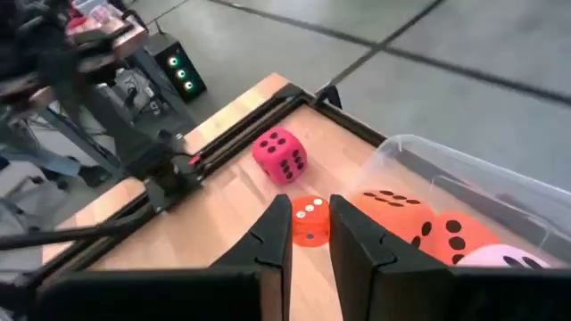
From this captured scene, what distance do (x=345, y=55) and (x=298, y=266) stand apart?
7.011 ft

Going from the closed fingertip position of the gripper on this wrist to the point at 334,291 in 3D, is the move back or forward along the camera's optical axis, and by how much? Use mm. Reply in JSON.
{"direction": "forward", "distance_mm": 320}

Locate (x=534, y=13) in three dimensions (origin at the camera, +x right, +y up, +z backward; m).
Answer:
(1.698, 0.982, -1.945)

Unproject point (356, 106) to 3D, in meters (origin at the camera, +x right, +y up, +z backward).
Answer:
(0.475, 0.344, -1.897)

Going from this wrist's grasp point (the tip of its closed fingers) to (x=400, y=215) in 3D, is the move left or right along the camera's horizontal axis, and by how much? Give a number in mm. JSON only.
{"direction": "right", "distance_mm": 113}

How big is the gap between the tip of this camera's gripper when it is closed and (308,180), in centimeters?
46.5

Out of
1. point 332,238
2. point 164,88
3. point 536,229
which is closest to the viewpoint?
point 332,238

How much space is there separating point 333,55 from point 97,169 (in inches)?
80.15

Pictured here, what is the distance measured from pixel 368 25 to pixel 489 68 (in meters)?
1.089

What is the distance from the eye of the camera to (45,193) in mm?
2303

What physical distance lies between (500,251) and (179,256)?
50.4 centimetres

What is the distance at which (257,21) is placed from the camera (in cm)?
323.5

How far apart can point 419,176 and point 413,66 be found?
1.748m

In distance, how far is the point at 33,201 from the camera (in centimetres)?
227.9

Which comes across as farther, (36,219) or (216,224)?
(36,219)

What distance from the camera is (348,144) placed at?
0.596 meters

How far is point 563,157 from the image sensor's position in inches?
50.92

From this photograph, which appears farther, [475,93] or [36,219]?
[36,219]

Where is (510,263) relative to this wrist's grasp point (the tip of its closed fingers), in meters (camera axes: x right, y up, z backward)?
(0.189, -0.074, -0.143)

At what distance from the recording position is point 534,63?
1.678m

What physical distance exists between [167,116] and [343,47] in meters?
1.502

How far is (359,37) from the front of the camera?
2.411 meters

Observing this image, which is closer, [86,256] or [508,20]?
[86,256]

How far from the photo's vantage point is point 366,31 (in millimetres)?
2442

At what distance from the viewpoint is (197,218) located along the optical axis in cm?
59.8

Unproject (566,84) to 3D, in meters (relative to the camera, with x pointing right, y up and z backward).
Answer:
(1.497, 0.396, -1.525)

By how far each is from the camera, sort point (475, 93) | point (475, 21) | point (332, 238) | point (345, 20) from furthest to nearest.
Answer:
point (345, 20) → point (475, 21) → point (475, 93) → point (332, 238)
